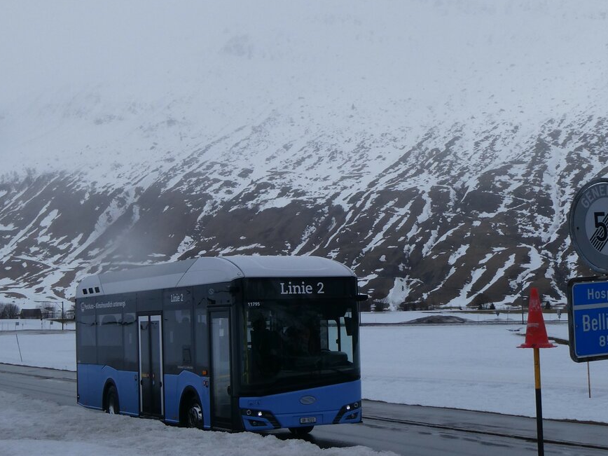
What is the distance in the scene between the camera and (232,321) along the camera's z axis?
14.2 metres

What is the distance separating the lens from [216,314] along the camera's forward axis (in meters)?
14.8

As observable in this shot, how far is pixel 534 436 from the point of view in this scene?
1599 cm

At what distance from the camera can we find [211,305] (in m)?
14.9

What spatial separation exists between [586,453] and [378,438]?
3.80 metres

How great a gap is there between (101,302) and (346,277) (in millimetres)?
7133

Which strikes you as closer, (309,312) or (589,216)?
(589,216)

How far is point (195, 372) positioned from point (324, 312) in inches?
100

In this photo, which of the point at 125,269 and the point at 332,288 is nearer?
the point at 332,288

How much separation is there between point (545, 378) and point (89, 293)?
1629 centimetres

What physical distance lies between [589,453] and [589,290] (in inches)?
298

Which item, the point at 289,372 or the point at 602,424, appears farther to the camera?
the point at 602,424

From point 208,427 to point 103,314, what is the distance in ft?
19.5

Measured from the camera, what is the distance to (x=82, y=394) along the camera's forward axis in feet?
69.3

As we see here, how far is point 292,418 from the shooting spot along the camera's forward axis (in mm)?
14128

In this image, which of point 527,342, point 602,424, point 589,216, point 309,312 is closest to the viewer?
point 589,216

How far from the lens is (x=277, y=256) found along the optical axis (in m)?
15.6

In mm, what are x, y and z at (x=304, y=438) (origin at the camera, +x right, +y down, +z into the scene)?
(5, 3844, 15976)

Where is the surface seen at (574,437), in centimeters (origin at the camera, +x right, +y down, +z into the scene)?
(484, 376, 1580)

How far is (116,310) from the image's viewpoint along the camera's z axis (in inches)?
745

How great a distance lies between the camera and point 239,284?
1426 cm

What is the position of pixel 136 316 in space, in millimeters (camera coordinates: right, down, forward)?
(-3409, 1817, 17770)

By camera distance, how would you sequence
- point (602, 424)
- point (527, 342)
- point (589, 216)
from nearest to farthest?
point (589, 216) → point (527, 342) → point (602, 424)
